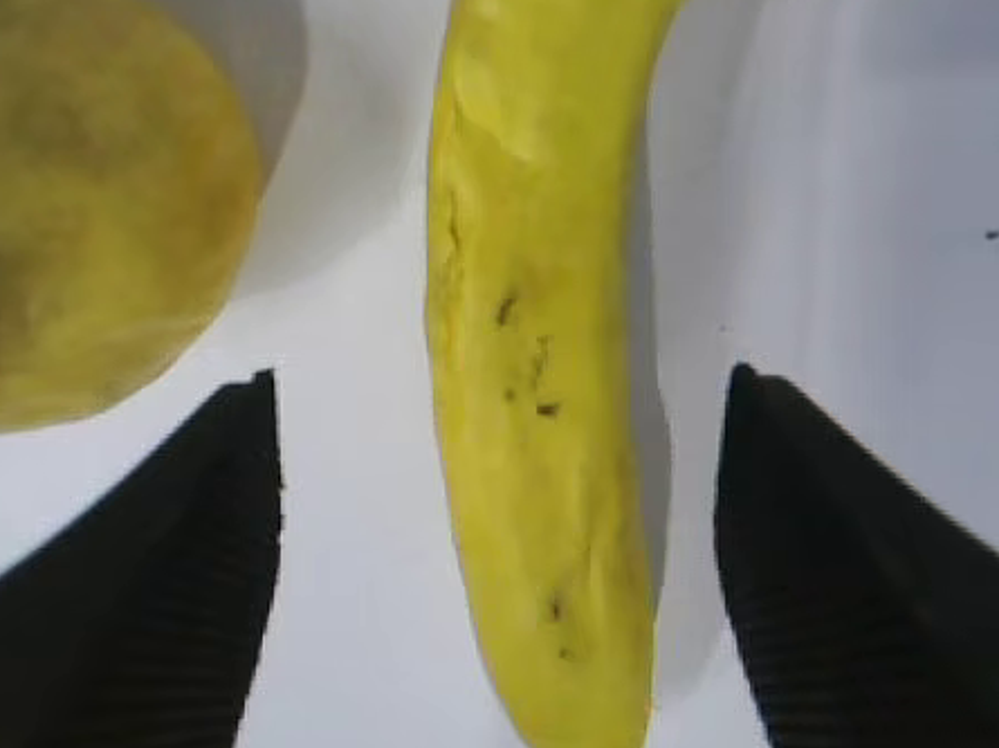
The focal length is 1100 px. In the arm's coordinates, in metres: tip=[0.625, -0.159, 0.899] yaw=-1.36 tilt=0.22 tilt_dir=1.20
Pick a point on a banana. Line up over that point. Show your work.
Banana: pixel (537, 331)
Where the gripper would land: (539, 317)
Offset right in the picture ≈ 0.000 m
Offset up in the picture ≈ -0.002 m
Picture right, in the arm's axes = (cos(yaw), sin(yaw)) = (cos(-1.36), sin(-1.36)) = (0.209, -0.978)
Picture up, in the arm's axes = (-sin(yaw), cos(yaw)) = (0.978, 0.209)
Move = offset right · picture right + offset up · picture up = 0.000 · (0.209, -0.978) + (-0.002) · (0.978, 0.209) = (-0.002, 0.000) m
New position = tip + move = (0.625, -0.159) + (-0.002, 0.000) = (0.623, -0.159) m
Distance to move = √((-0.002)² + 0.000²) = 0.002 m
Already lined up (within 0.02 m)? 0.002 < 0.02, so yes
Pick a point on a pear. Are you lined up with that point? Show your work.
Pear: pixel (5, 239)
Where the gripper would land: (539, 317)
Offset right in the picture ≈ -0.066 m
Offset up in the picture ≈ 0.016 m
Picture right, in the arm's axes = (cos(yaw), sin(yaw)) = (cos(-1.36), sin(-1.36)) = (0.209, -0.978)
Picture up, in the arm's axes = (-sin(yaw), cos(yaw)) = (0.978, 0.209)
Move = offset right · picture right + offset up · picture up = -0.066 · (0.209, -0.978) + 0.016 · (0.978, 0.209) = (0.002, 0.068) m
New position = tip + move = (0.625, -0.159) + (0.002, 0.068) = (0.627, -0.091) m
Distance to move = √(0.002² + 0.068²) = 0.068 m
Lined up (within 0.02 m)? 0.068 ≥ 0.02, so no
